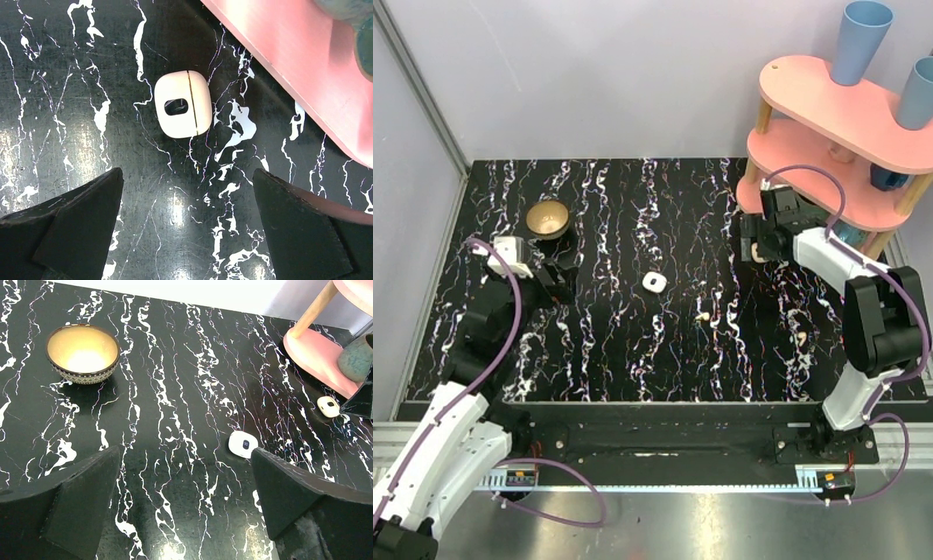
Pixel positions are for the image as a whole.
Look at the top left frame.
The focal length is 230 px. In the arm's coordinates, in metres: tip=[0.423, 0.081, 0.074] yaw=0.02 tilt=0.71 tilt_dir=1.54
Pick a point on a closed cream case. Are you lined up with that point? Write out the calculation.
Closed cream case: at (182, 105)
Spot straight below the gripper: (184, 152)
Offset right in the picture ≈ -0.001 m
Offset up in the picture ≈ 0.043 m
Picture right, in the arm's axes = (cos(yaw), sin(yaw)) = (cos(0.02), sin(0.02)) = (1.000, 0.020)
Picture up, in the arm's axes = (-sin(yaw), cos(yaw)) = (-0.020, 1.000)
Move = offset right × picture right + offset up × picture up = -0.001 × (1.000, 0.020) + 0.043 × (-0.020, 1.000) = (-0.002, 0.043) m
New position = tip + move = (0.423, 0.081) + (-0.002, 0.043) = (0.421, 0.124) m
Distance to move = √((-0.002)² + 0.043²) = 0.043 m
Lined up (within 0.02 m)? 0.043 ≥ 0.02, so no
